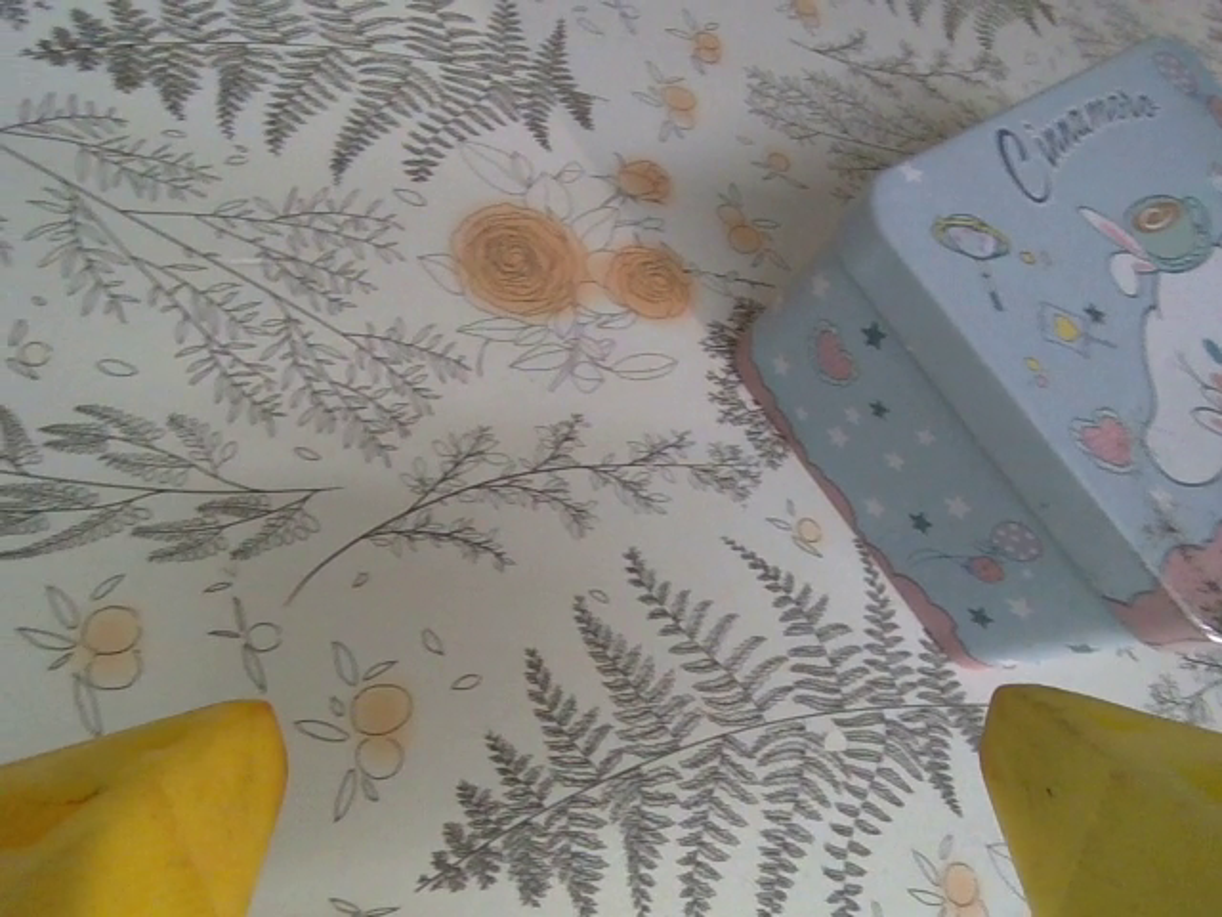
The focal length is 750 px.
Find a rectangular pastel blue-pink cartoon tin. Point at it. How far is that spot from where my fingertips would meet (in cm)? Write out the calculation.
Where the fingertips would meet: at (631, 732), depth ~ 9.4 cm
Rectangular pastel blue-pink cartoon tin: at (990, 373), depth ~ 15.9 cm
Ahead = object depth - fingertip depth = 15.9 - 9.4 = 6.5 cm
Right of the fingertips ~ 7.8 cm
Down from the fingertips ~ -5.3 cm
Total distance = sqrt(ahead**2 + right**2 + down**2) = sqrt(6.5**2 + 7.8**2 + (-5.3)**2) = 11.5 cm
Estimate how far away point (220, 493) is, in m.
0.171
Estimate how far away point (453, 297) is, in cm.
20.9
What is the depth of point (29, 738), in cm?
14.4
